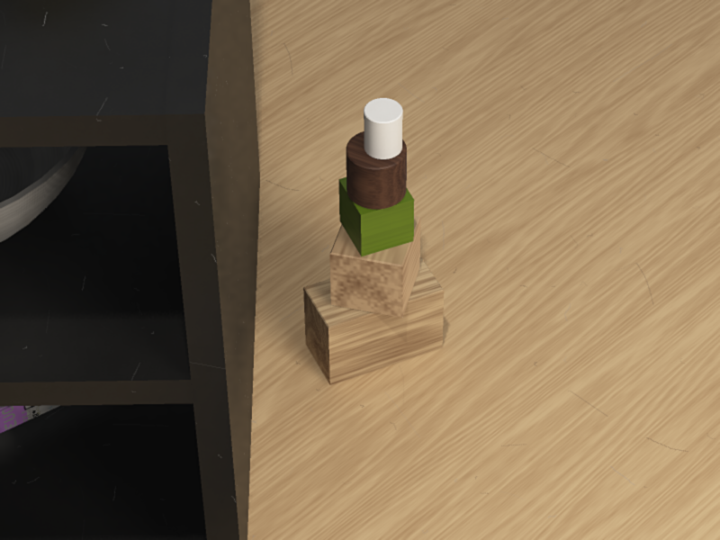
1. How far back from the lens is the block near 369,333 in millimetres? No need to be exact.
1042
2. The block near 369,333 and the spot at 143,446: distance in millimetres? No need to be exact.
128
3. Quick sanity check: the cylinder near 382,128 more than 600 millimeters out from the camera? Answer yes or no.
Yes
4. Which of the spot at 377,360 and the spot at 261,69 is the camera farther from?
spot at 261,69
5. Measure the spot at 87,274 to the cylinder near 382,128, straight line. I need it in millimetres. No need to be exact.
162
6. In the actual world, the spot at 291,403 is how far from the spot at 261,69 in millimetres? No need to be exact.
270
